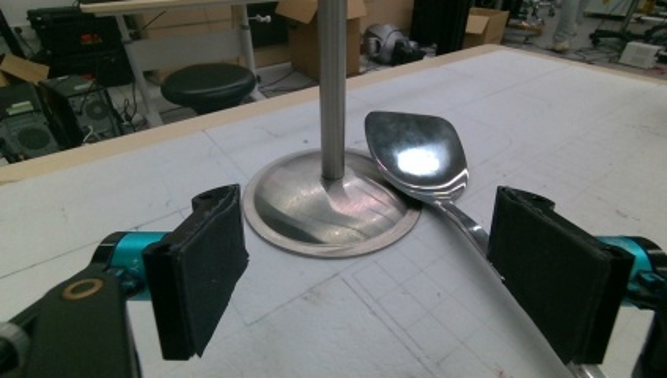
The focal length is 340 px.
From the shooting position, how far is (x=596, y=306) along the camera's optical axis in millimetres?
66

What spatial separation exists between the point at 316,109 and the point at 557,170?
27.5 centimetres

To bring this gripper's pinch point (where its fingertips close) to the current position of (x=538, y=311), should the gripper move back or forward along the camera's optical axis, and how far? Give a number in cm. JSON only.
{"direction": "back", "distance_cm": 3.2}

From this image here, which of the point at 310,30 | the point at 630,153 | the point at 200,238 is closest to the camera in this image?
the point at 200,238

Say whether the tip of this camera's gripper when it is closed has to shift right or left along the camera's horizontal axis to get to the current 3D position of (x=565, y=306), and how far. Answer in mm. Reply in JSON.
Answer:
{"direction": "right", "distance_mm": 40}

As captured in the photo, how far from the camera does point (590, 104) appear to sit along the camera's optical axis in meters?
0.447

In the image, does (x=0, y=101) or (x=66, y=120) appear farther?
(x=66, y=120)

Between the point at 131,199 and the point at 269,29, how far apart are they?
2.405 metres

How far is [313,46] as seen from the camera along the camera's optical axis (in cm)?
222.9

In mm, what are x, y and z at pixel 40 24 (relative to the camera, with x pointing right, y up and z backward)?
(-1846, 1035, -2135)

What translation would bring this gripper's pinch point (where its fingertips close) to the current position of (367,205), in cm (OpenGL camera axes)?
(1.7, -0.6, -15.9)

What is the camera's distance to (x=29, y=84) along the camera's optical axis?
1405 millimetres

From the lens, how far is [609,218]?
0.265 metres

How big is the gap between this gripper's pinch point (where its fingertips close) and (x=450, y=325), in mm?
120

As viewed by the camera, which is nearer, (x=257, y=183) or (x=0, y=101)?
(x=257, y=183)

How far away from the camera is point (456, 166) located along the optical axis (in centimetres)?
29.8

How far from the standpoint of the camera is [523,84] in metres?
0.509

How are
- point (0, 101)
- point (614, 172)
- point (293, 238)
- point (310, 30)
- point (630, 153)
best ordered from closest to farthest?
1. point (293, 238)
2. point (614, 172)
3. point (630, 153)
4. point (0, 101)
5. point (310, 30)

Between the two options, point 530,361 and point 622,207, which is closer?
point 530,361

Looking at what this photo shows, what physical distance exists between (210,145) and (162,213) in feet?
0.365

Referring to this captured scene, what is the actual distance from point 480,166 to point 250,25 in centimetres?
236.6

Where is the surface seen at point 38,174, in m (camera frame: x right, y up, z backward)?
(-0.283, 0.014, -0.324)

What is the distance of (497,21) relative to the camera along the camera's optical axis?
2.463m

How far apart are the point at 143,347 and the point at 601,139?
0.456 meters

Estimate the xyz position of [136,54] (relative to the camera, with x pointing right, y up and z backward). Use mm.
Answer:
(-984, 671, -1688)

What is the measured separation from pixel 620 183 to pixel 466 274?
0.197 m

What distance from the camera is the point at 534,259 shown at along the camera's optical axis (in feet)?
0.274
